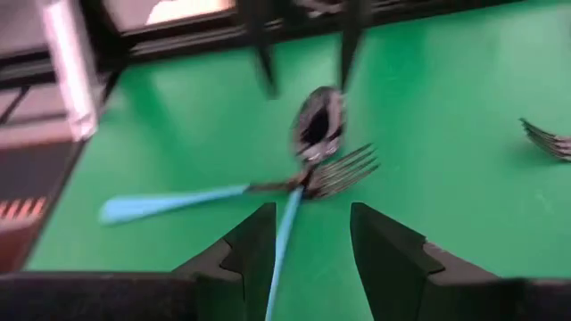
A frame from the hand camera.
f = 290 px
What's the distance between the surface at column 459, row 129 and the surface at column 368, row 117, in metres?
0.072 m.
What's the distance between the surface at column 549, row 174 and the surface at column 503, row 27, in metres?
0.192 m.
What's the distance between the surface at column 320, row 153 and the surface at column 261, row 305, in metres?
0.154 m.
